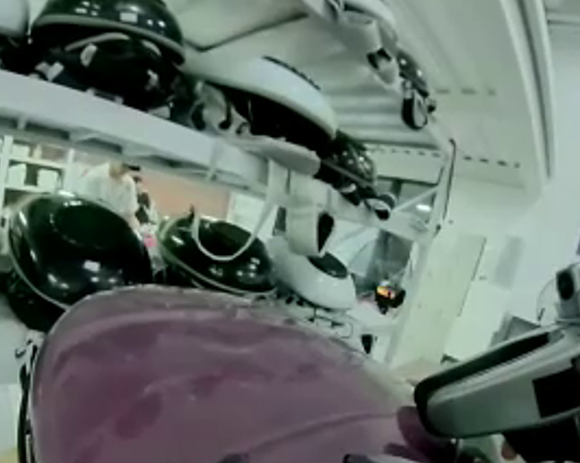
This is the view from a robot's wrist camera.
point (463, 79) camera distance: 253 centimeters.
point (513, 57) camera range: 165 centimeters.
further back: point (304, 295) or point (267, 143): Point (304, 295).
closest to lens, point (33, 212) or point (203, 269): Point (33, 212).
dist point (203, 269) to point (199, 121): 35 centimeters.
point (199, 121) depth: 70 centimeters.
